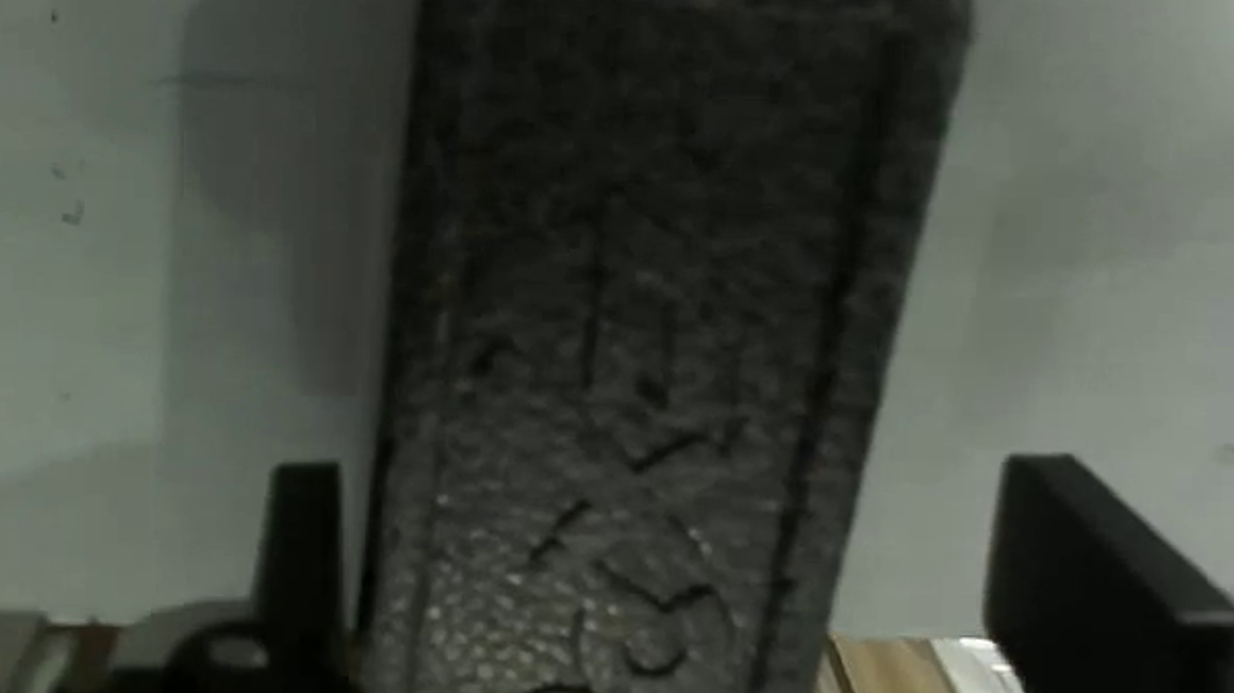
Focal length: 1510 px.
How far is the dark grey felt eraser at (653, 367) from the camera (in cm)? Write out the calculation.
Actual size ≈ 4.8 cm
Edges: (393, 306), (871, 419)
Size in pixels = √((871 − 393)² + (419 − 306)²) = 491 px
Distance = focal length × actual size / size in pixels = 1510 × 4.8 / 491 = 14.8 cm
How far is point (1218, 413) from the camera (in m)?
0.176
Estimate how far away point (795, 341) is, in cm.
14.6
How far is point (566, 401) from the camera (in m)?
0.151
